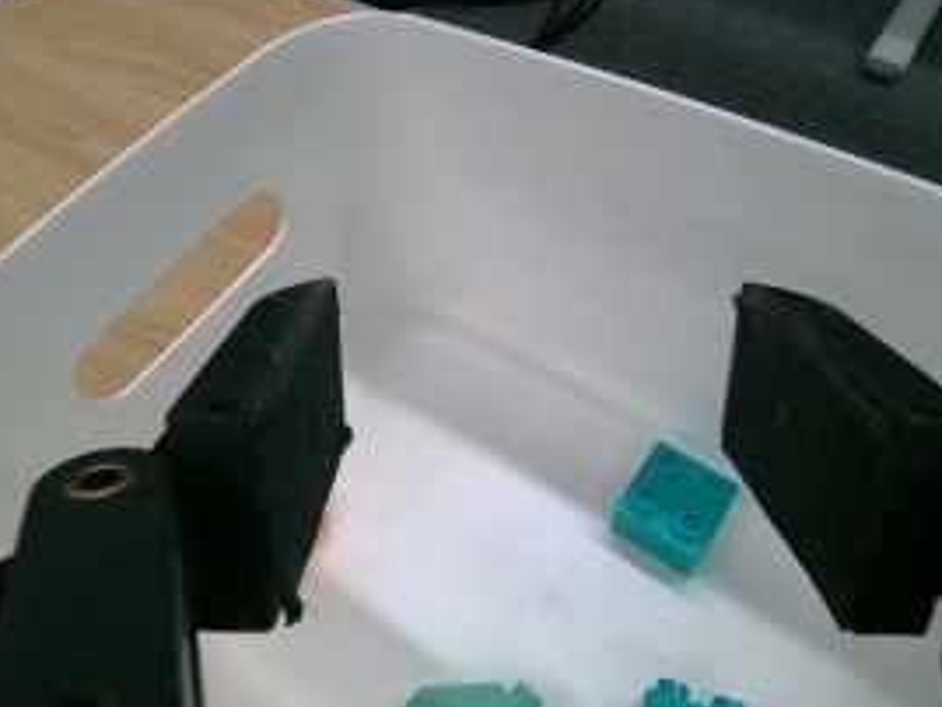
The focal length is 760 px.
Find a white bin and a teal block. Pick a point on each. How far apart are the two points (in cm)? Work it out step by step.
White bin: at (541, 211), depth: about 24.5 cm
Teal block: at (674, 502), depth: about 25.5 cm
Difference in the image plane: about 10.6 cm
Depth difference = 25.5 - 24.5 = 1.0 cm
Straight-line distance = sqrt(difference in the image plane^2 + depth difference^2) = sqrt(10.6^2 + 1.0^2) = 10.6 cm
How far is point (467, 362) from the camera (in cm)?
31.4
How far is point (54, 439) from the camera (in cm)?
20.5
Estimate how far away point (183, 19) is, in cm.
49.2
